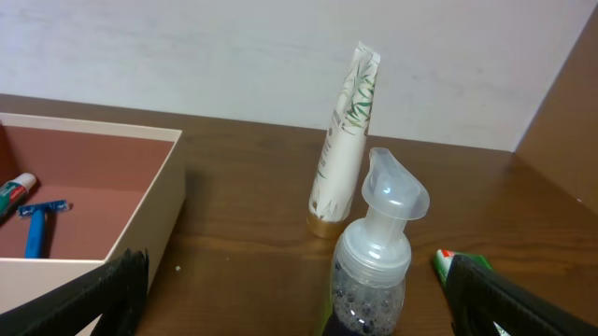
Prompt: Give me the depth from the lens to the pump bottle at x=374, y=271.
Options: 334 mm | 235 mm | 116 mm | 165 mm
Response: 165 mm

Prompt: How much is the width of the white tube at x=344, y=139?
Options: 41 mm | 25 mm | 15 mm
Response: 41 mm

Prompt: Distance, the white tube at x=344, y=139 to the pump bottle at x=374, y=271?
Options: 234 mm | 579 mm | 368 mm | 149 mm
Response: 149 mm

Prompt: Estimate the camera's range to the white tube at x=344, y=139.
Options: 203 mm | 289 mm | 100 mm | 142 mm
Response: 289 mm

